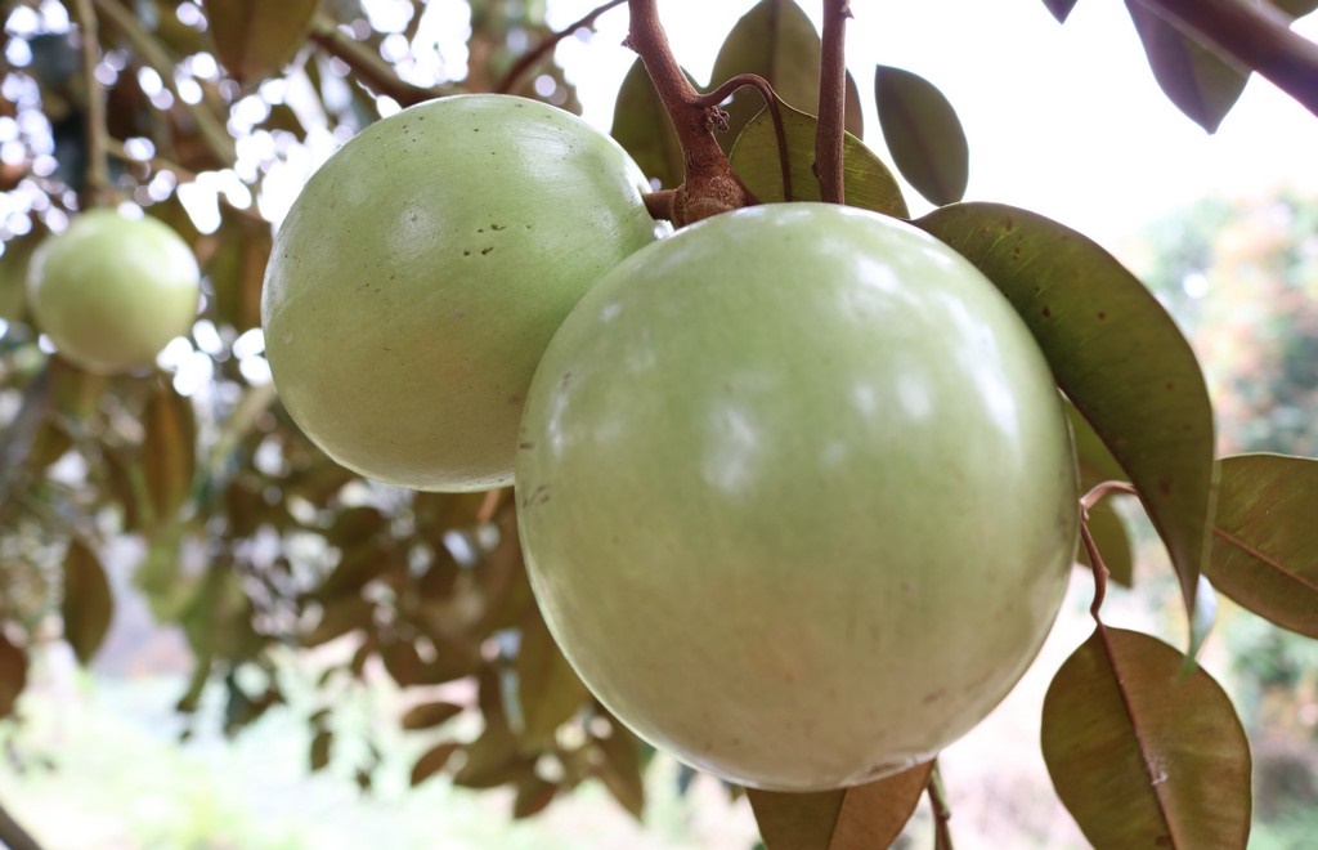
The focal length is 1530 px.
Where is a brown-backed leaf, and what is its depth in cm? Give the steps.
Position in the image: (1106, 361)
Edge pixels: (987, 204), (1201, 638)
Apparent size = √((1201 − 987)² + (638 − 204)²) = 484 px
Real size ≈ 7.3 cm
Depth = focal length × real size ÷ apparent size = 1530 × 7.3 ÷ 484 = 23.1 cm
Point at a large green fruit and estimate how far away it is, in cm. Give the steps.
Position in the image: (798, 496)
Edge pixels: (747, 211), (844, 784)
Apparent size = √((844 − 747)² + (784 − 211)²) = 581 px
Real size ≈ 8.2 cm
Depth = focal length × real size ÷ apparent size = 1530 × 8.2 ÷ 581 = 21.6 cm
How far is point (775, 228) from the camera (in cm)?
23.0
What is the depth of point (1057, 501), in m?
0.224
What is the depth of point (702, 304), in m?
0.221
